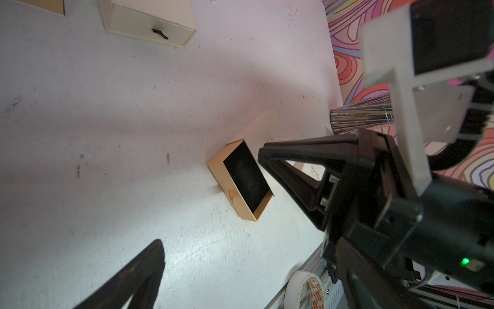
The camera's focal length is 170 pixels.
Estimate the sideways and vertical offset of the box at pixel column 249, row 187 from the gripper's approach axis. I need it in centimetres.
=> right: 0.2 / down: 5.4
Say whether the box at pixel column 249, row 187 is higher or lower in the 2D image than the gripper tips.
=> higher
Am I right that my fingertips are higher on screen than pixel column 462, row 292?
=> yes
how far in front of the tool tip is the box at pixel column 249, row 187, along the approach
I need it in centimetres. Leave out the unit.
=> 12.2
